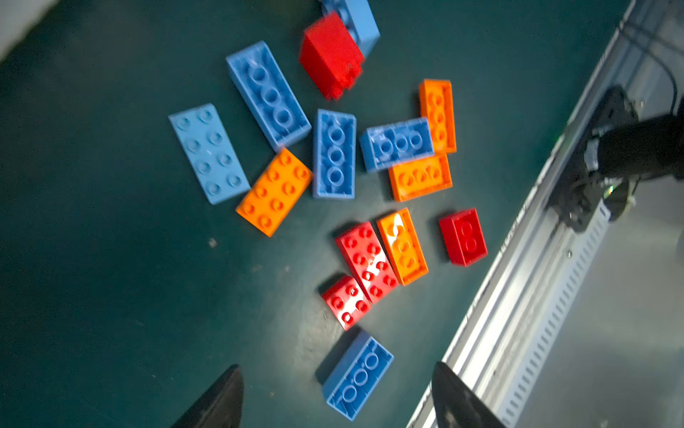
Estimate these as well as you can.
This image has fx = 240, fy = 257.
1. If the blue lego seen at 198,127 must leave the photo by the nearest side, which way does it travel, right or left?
Left
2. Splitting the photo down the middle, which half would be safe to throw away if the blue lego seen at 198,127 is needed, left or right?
Right
